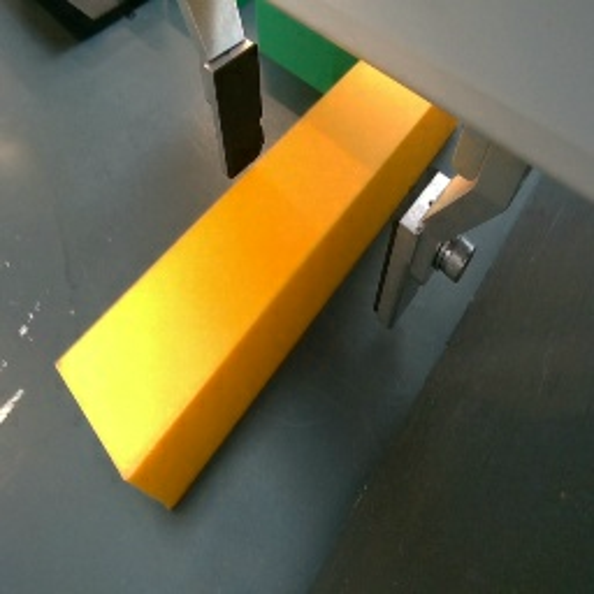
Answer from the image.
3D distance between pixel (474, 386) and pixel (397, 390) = 3cm
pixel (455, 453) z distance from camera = 10cm
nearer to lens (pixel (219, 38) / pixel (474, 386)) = Pixel (474, 386)
